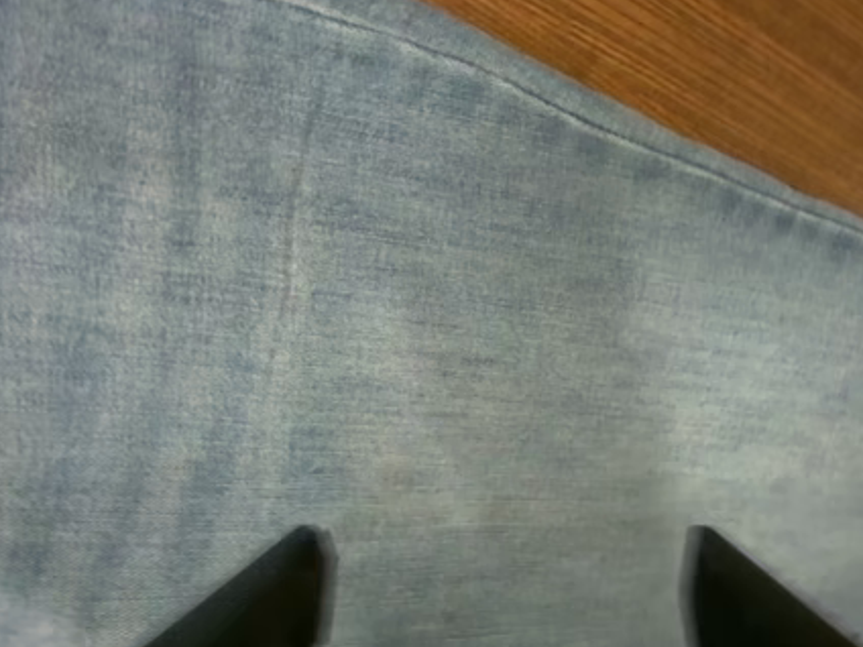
| wrist-cam vertical offset from the tool axis to the blue cloth near 298,273 | Up 0.5 cm |
| side offset from the jaws to the blue cloth near 298,273 | Left 5.8 cm |
| the blue cloth near 298,273 offset from the jaw tips along pointing direction | 9.8 cm |
